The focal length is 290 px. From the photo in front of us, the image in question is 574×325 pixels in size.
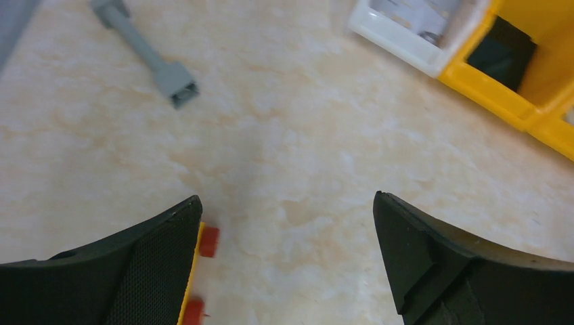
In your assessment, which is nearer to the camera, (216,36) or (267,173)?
(267,173)

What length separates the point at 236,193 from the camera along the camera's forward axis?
29.5 cm

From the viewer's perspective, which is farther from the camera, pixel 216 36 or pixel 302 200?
pixel 216 36

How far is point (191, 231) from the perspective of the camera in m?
0.12

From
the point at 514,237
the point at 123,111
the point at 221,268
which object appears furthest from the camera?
the point at 514,237

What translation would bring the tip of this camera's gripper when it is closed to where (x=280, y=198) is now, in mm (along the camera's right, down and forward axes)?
(-12, 17, 150)

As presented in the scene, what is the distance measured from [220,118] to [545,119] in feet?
1.16

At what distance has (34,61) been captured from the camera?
30.2 centimetres

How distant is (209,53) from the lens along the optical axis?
332 mm

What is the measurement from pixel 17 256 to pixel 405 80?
1.427ft

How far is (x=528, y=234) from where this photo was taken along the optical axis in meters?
0.33

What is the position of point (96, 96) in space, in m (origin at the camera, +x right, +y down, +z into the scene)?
(-0.203, -0.069, 0.301)

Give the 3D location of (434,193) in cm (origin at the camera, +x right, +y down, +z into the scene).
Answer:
(15.8, 3.4, 32.4)

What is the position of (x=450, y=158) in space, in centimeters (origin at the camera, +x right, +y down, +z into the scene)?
(18.4, -0.4, 33.8)

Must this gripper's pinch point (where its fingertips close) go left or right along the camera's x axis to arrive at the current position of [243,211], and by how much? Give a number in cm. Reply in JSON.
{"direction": "left", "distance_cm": 4.8}

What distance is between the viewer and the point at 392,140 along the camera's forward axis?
33.4 cm

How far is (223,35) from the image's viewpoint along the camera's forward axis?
34.0cm

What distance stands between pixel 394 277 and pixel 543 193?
1.115 feet

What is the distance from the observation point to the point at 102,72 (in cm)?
30.9

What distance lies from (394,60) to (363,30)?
59 mm

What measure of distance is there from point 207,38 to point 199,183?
0.558 ft

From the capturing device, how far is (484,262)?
0.07 metres

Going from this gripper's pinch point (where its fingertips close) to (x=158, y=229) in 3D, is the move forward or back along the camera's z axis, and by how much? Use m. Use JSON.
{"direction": "back", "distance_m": 0.054}

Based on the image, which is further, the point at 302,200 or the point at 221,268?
the point at 302,200

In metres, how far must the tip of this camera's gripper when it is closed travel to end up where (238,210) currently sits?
0.15

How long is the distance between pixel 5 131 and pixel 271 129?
0.845 ft

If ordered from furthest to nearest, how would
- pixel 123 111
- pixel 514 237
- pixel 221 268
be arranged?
pixel 514 237 → pixel 123 111 → pixel 221 268
